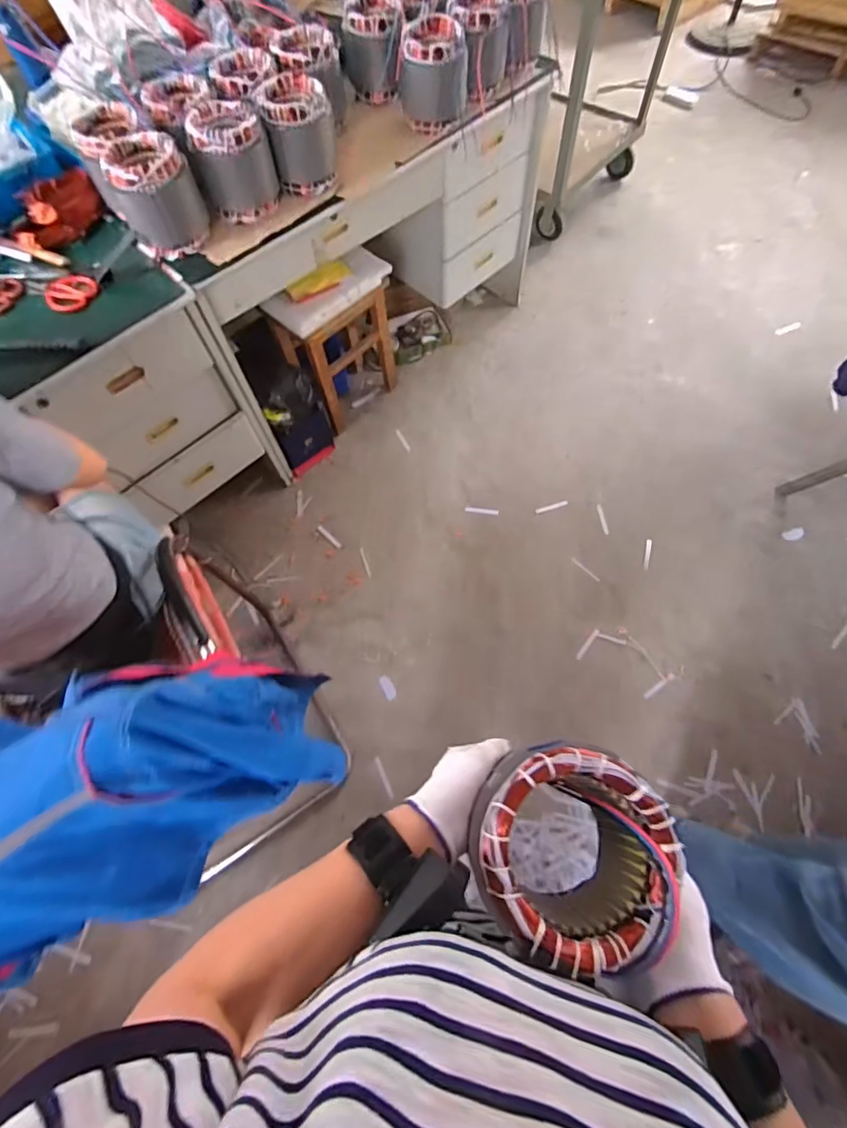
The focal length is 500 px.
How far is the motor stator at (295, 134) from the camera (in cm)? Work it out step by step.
Opposite edges: (281, 72), (322, 194)
Real span ≈ 28.5 cm
Apparent span = √((322 - 281)² + (194 - 72)²) = 129 px
Depth = focal length × real span / apparent span = 500 × 28.5 / 129 = 110.5 cm
